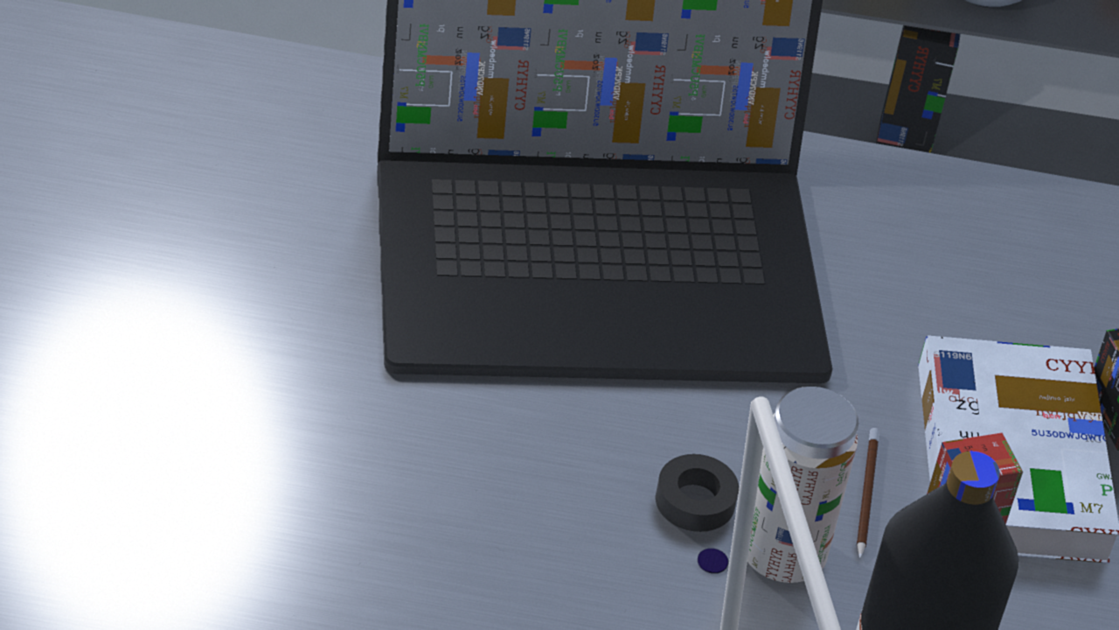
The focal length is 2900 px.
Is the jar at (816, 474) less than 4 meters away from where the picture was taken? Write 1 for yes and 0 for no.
1
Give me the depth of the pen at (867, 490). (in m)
2.19 meters
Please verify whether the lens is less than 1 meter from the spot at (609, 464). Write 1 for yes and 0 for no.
0
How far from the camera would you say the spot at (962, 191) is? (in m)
2.45 meters
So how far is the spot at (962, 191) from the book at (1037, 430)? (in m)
0.31 meters
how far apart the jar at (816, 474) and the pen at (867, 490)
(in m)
0.16 meters
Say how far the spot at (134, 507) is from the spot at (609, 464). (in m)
0.36 meters
